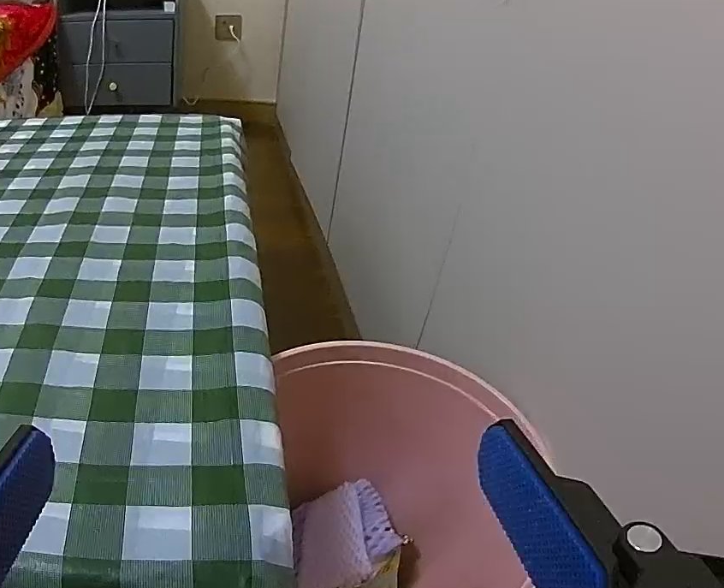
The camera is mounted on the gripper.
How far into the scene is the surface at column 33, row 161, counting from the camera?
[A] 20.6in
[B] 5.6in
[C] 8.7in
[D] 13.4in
[A] 20.6in
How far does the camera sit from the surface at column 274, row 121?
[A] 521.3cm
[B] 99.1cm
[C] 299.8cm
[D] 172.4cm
[D] 172.4cm
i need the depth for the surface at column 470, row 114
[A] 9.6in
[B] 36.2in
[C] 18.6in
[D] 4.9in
[C] 18.6in
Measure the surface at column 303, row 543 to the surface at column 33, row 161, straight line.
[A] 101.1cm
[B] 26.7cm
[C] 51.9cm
[C] 51.9cm
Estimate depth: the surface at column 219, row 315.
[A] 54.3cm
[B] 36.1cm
[B] 36.1cm
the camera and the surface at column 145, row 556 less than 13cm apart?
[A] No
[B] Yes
[A] No
